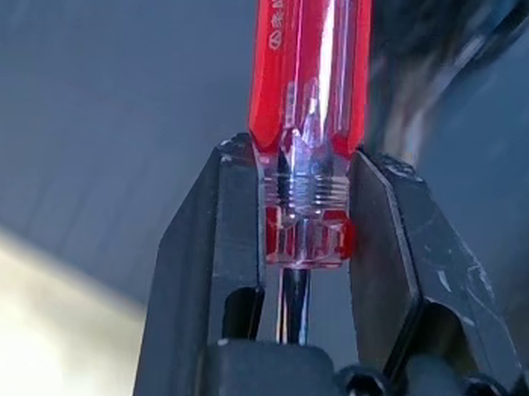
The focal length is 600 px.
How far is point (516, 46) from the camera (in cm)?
26.2
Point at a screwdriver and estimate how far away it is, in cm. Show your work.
Position in the image: (306, 121)
Edge pixels: (253, 80), (366, 89)
Apparent size = sqrt((366 - 253)^2 + (89 - 80)^2) = 113 px
Physical size ≈ 2.3 cm
Distance from the camera = focal length * physical size / apparent size = 600 * 2.3 / 113 = 12.2 cm
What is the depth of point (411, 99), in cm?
25.3
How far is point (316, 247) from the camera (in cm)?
11.2
